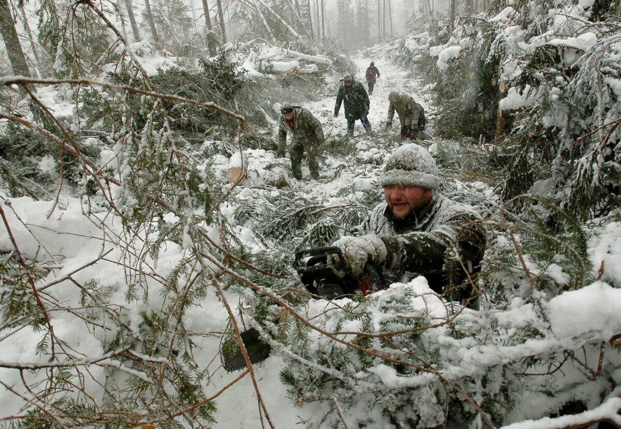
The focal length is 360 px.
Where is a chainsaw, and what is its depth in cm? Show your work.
Position in the image: (319, 283)
Edge pixels: (223, 363), (369, 264)
Size in the image = sqrt((369 - 223)**2 + (363 - 264)**2) = 176 px
Actual size ~ 77.3 cm
Depth = focal length * actual size / size in the image = 360 * 77.3 / 176 = 158.1 cm
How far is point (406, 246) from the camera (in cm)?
174.5
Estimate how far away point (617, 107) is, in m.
1.771
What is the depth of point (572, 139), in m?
2.072
